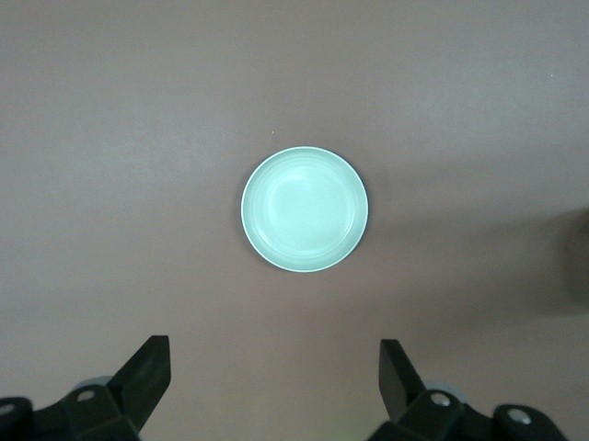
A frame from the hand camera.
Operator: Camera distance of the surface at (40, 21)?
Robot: Around 20in
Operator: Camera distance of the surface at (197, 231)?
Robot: Around 22in
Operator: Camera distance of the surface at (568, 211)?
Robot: Around 21in
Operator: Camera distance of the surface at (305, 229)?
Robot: Around 22in
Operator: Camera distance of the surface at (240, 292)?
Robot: Around 22in
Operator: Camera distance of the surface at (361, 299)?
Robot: Around 22in
